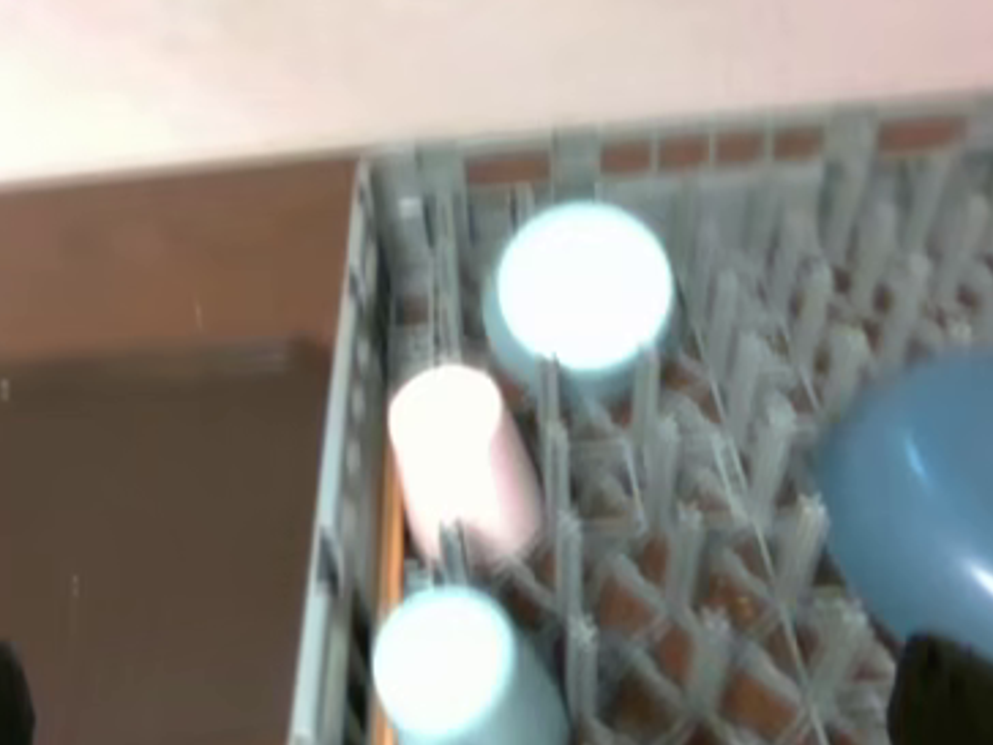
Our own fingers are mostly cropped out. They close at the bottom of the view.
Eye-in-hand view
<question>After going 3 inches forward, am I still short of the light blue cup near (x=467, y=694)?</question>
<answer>yes</answer>
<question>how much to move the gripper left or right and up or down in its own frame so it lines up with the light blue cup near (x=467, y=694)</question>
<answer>right: 0.4 inches; down: 6.3 inches</answer>
